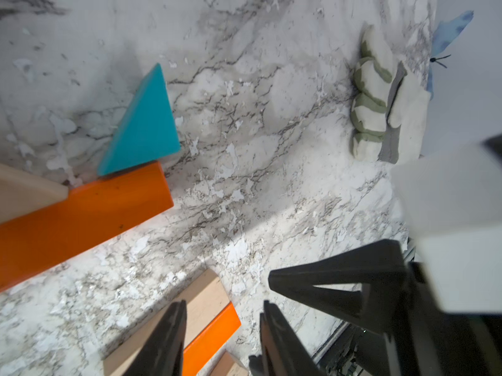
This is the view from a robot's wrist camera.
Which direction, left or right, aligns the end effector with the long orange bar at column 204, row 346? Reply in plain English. Left, as far as I can tell.
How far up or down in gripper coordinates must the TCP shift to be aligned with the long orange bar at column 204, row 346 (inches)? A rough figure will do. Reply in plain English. Go 3 inches down.
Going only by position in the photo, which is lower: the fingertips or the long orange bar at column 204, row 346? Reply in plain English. The long orange bar at column 204, row 346 is lower in the photo.
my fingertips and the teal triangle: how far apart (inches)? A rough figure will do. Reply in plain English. It measures 3 inches.
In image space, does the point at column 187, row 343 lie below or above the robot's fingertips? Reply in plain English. In the photo, the point at column 187, row 343 is below the robot's fingertips.
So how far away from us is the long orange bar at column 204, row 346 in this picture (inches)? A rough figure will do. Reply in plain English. It's roughly 6 inches from the lens.
